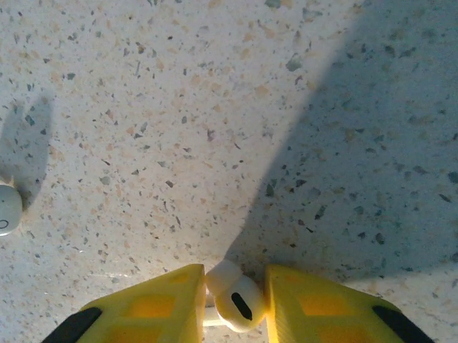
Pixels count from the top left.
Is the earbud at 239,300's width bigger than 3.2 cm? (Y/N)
N
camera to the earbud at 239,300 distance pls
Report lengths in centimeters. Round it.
9 cm.
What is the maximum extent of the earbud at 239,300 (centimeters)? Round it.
2 cm.
